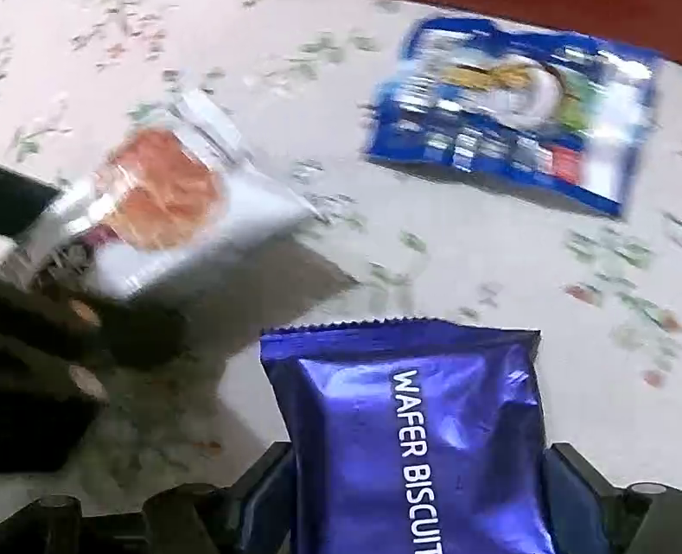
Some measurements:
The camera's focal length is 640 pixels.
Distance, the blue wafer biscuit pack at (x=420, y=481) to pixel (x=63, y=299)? approx. 105 mm
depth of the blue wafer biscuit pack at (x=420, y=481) approx. 129 mm
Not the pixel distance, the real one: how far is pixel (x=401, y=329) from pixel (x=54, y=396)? approx. 81 mm
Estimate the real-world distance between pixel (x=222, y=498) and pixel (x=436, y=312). approx. 100 mm
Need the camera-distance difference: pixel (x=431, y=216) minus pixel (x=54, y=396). approx. 106 mm
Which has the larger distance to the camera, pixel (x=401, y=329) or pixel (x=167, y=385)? pixel (x=167, y=385)
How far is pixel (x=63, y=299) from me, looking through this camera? approx. 164 mm
